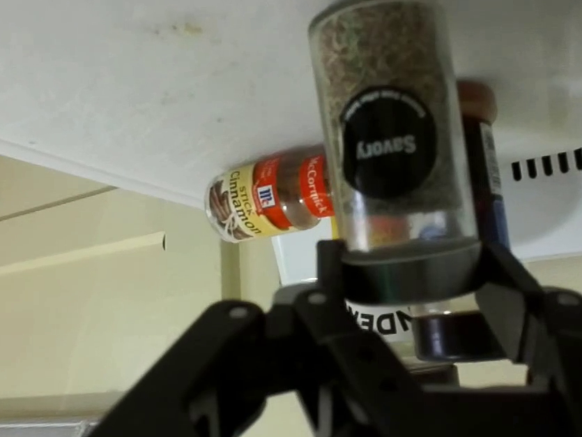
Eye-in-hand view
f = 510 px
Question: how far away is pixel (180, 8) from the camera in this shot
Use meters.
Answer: ~0.162 meters.

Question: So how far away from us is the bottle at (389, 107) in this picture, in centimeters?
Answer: ~14.4 centimeters.

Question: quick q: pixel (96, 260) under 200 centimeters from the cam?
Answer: Yep.

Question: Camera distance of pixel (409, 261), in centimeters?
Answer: ~14.0 centimeters.

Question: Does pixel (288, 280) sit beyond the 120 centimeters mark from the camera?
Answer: Nope.

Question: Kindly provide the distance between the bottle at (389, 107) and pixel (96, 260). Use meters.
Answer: ~0.856 meters.

